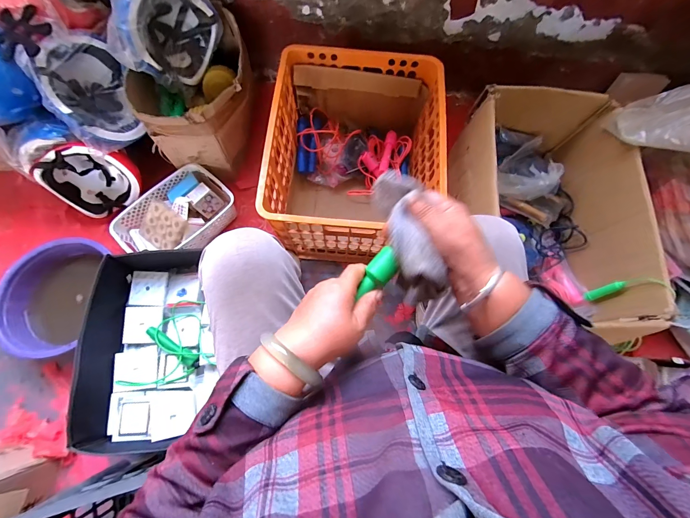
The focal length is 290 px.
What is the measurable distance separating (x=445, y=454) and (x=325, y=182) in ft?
2.672

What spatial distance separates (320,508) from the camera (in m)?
0.190

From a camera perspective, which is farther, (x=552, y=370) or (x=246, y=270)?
(x=246, y=270)

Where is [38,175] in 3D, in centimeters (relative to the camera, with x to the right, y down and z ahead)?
(-79.3, -21.5, 76.3)

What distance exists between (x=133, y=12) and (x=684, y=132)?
115.7 cm

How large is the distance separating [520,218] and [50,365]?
4.379 ft

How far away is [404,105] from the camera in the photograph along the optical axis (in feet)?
2.947

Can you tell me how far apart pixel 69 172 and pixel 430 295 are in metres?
1.043

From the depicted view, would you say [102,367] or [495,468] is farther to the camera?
[102,367]

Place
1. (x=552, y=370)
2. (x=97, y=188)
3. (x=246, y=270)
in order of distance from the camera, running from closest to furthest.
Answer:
(x=552, y=370), (x=246, y=270), (x=97, y=188)

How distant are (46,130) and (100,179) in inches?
7.44

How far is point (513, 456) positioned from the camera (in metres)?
0.179

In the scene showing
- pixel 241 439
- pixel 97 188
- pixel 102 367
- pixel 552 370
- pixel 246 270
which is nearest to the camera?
pixel 241 439

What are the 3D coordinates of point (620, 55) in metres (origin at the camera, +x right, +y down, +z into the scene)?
(0.923, -0.681, 0.989)

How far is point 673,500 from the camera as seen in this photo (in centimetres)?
15.1

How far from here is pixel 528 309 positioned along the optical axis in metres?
0.287

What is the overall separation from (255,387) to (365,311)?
0.125m

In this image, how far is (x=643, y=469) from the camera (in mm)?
170

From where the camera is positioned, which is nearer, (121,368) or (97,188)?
(121,368)

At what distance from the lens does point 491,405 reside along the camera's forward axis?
0.236 meters

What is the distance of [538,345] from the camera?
0.926ft

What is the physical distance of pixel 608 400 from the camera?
0.261 m

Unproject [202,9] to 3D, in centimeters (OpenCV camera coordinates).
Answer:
(-35.6, -62.5, 73.8)
